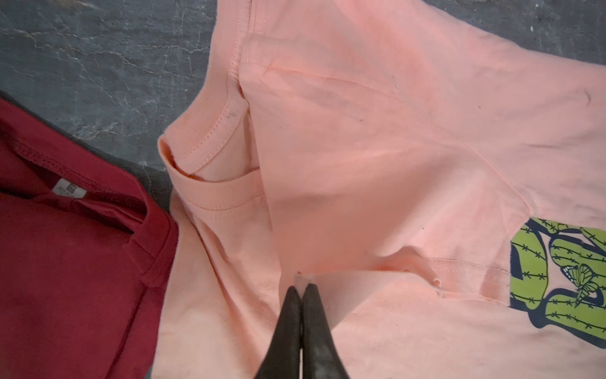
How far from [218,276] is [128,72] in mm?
145

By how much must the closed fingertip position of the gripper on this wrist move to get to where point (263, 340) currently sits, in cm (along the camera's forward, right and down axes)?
(4.1, -2.4, 4.4)

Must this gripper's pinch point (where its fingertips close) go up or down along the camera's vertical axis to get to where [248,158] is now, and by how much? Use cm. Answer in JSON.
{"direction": "up", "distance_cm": 6.4}

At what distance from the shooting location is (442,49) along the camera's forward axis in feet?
0.56

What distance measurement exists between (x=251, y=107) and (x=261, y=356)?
153mm

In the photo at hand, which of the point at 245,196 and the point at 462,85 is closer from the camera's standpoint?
the point at 245,196

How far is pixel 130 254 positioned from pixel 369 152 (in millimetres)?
153

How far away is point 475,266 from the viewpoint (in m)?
0.15

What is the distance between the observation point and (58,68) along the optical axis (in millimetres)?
143

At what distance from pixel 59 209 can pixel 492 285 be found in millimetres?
284

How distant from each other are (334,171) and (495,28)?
0.20 m

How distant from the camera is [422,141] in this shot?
0.16 metres

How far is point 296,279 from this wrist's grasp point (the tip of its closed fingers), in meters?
0.01

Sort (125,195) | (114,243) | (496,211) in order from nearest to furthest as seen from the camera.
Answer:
(114,243), (125,195), (496,211)

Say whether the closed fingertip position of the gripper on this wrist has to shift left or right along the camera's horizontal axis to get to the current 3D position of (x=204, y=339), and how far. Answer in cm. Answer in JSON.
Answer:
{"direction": "left", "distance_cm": 5.5}

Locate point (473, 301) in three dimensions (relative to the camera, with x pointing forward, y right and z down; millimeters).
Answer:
(160, 129, 86)

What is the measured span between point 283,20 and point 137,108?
12.1 cm

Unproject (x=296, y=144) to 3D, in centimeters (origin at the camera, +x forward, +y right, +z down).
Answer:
(15.3, -0.4, -2.4)

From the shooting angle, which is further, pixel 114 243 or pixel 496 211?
pixel 496 211

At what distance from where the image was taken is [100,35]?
0.487 feet

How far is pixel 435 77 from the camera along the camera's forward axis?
0.17 meters

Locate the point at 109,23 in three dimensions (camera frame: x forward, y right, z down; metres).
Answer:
(0.150, -0.137, -0.104)

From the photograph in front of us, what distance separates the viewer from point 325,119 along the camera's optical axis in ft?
0.51

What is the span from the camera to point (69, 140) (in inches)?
5.45

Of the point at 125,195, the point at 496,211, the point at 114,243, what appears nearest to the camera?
the point at 114,243

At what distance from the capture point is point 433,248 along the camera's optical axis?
149 millimetres
